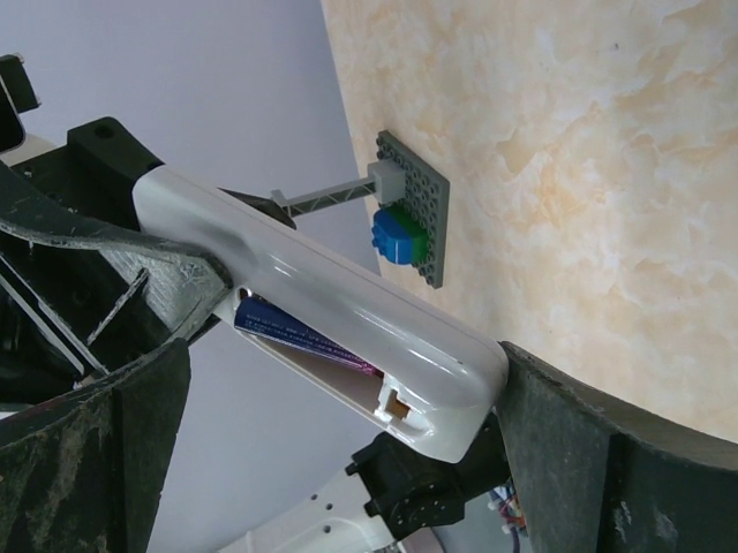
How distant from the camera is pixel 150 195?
6.17 inches

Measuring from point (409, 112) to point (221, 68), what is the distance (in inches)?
10.98

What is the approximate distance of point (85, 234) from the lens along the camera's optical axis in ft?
0.524

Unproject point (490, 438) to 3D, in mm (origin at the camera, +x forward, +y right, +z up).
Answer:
(497, 120, -161)

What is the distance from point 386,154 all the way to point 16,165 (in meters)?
0.385

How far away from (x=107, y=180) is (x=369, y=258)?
555 millimetres

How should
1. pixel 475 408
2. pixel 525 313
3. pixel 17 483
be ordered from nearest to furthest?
pixel 17 483, pixel 475 408, pixel 525 313

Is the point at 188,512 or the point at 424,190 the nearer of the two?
the point at 424,190

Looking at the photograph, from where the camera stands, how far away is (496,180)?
1.278ft

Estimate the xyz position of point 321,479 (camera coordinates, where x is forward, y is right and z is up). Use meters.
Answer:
(0.806, -0.078, -0.332)

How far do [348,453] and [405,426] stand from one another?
721 mm

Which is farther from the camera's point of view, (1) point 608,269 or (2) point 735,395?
(1) point 608,269

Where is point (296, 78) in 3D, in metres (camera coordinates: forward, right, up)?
(0.649, -0.095, 0.258)

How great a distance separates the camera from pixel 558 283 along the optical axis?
14.17 inches

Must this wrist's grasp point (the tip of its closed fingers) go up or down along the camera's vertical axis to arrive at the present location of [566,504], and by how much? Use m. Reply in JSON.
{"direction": "down", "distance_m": 0.023}

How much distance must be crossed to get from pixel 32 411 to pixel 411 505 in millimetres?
404

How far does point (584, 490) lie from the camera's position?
9.1cm

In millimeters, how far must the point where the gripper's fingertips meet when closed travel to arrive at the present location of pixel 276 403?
636

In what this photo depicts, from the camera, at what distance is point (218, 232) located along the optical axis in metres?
0.146

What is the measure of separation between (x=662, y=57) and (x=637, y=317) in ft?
0.477

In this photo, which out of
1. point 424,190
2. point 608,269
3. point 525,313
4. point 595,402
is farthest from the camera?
point 424,190

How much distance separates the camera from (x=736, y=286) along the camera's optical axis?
241 millimetres

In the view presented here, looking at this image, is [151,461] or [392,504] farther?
[392,504]

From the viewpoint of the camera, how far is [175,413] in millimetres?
133

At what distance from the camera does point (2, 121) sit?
0.206 metres

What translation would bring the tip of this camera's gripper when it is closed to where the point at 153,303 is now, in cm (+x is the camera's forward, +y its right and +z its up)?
(1.8, -6.4, 1.2)

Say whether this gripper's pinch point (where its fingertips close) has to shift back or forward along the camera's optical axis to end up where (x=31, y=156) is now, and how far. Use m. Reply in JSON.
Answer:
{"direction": "forward", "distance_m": 0.055}
